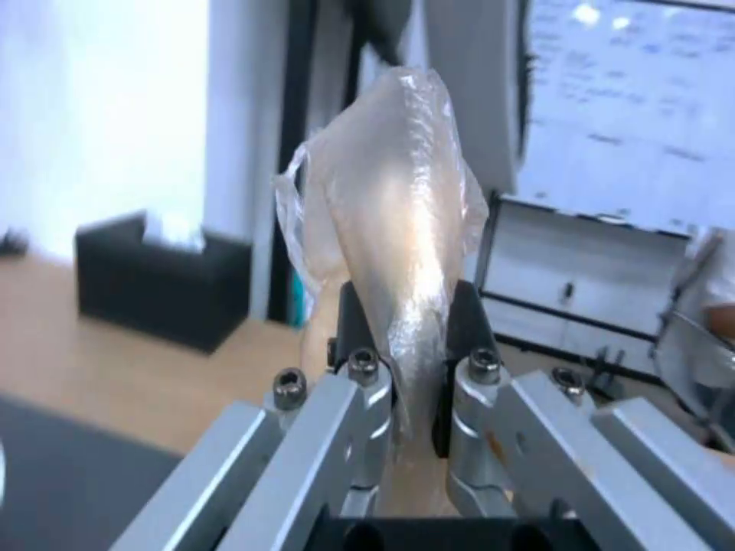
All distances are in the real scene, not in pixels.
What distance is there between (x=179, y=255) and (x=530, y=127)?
240.6 centimetres

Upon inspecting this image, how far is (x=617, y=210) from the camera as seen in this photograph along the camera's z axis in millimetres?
2394

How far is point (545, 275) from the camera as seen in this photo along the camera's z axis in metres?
2.75

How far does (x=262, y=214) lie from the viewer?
83.8 centimetres

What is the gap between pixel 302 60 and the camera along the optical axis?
0.65 metres

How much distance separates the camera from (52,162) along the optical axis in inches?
24.53

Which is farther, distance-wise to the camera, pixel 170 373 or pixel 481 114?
pixel 481 114

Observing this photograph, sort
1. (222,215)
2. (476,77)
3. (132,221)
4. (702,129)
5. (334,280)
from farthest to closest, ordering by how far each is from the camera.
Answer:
(702,129)
(476,77)
(222,215)
(132,221)
(334,280)

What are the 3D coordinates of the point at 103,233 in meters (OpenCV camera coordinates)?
(-0.365, -0.040, 0.507)

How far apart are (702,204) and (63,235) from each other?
3.16m

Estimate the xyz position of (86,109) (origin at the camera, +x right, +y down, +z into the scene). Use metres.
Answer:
(-0.456, -0.198, 0.597)

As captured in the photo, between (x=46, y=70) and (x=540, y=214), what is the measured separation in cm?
269.9

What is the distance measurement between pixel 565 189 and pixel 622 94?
1.695 ft

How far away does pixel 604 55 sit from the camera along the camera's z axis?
2238mm

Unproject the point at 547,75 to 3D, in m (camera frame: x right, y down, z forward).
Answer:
(1.116, -0.927, 2.315)

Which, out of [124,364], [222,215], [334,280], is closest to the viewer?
[334,280]

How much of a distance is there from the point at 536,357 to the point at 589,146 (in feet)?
3.92

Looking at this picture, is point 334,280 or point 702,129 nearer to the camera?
point 334,280

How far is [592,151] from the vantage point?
93.15 inches

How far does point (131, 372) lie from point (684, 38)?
2.96 m

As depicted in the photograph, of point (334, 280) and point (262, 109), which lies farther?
point (262, 109)

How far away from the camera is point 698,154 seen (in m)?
2.29

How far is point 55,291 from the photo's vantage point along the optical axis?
567mm
